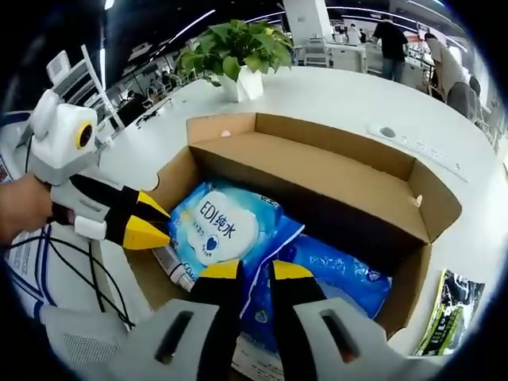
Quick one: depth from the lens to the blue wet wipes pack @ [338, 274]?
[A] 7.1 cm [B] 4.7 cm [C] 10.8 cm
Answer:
[C]
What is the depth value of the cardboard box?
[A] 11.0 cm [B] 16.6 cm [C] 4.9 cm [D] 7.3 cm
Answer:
[A]
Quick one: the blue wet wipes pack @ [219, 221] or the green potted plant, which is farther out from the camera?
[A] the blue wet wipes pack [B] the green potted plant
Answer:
[B]
